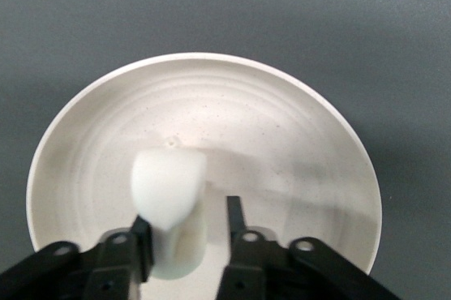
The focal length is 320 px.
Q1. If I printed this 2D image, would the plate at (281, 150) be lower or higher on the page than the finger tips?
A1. higher

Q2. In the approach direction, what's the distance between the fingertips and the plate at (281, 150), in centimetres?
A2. 2.2

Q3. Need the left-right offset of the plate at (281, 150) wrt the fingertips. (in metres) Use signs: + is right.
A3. 0.050

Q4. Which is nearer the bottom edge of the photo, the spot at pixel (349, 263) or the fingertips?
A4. the spot at pixel (349, 263)

